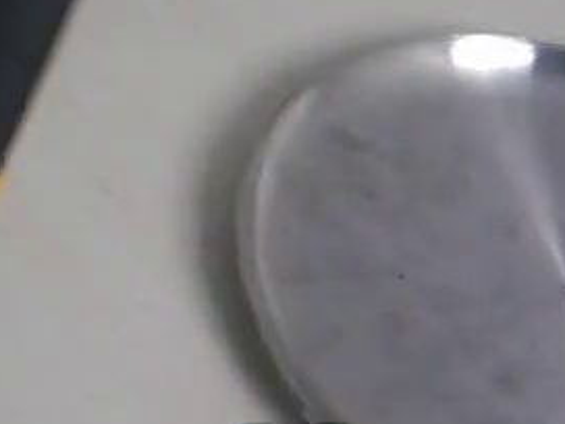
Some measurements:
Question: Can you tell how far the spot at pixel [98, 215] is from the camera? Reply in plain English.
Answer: Depth: 37.3 cm.

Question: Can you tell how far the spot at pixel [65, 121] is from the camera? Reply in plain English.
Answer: Depth: 40.1 cm.

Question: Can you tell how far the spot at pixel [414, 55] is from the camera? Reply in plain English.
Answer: Depth: 44.6 cm.

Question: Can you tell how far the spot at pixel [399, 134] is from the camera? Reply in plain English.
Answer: Depth: 41.8 cm.

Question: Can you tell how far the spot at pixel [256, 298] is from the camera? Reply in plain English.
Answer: Depth: 34.5 cm.

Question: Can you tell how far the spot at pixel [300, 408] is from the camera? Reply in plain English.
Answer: Depth: 32.7 cm.

